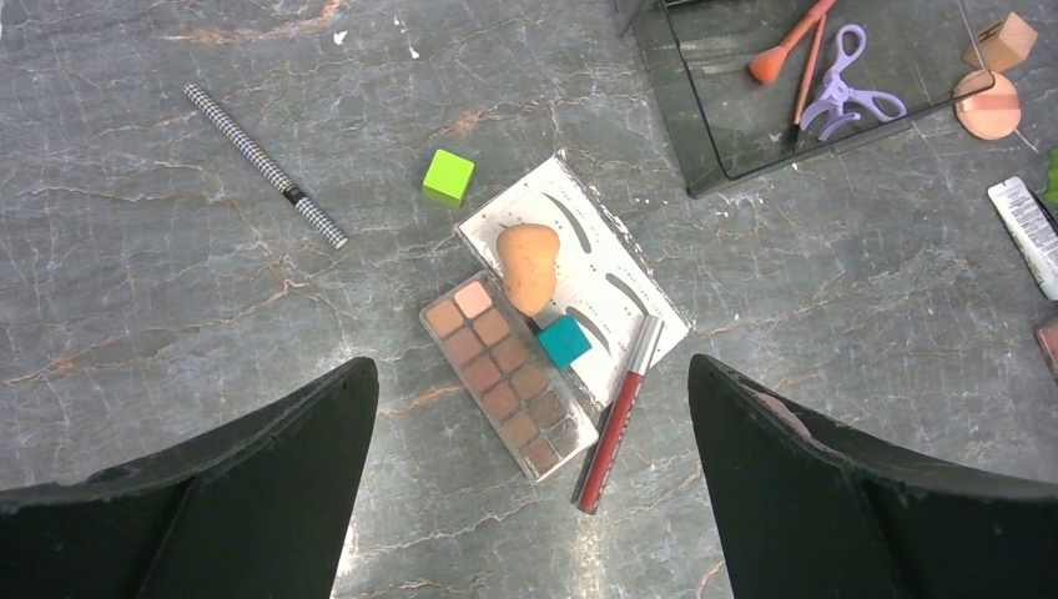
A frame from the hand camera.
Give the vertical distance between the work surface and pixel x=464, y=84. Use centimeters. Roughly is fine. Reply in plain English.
Pixel x=464, y=84 is 0cm above the work surface.
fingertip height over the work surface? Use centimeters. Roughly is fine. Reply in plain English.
The fingertips are 20cm off the work surface.
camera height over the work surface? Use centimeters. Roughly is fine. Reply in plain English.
The lens's height over the work surface is 34cm.
